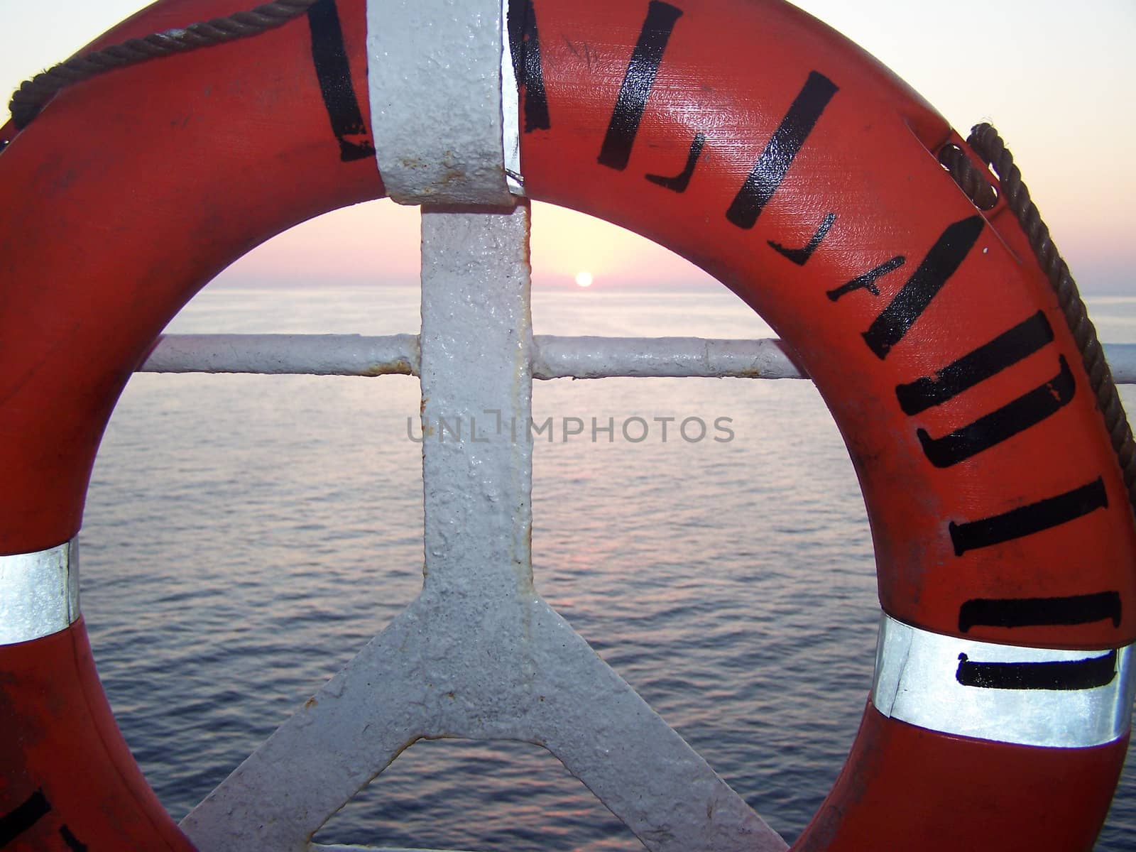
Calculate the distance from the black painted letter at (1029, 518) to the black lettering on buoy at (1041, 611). 5.2 centimetres
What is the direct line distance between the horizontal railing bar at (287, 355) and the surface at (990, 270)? 43.4 centimetres
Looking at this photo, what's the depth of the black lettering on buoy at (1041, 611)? 87.3 centimetres
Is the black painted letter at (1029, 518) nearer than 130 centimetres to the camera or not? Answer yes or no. Yes
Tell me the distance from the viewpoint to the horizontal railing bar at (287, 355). 100.4 centimetres
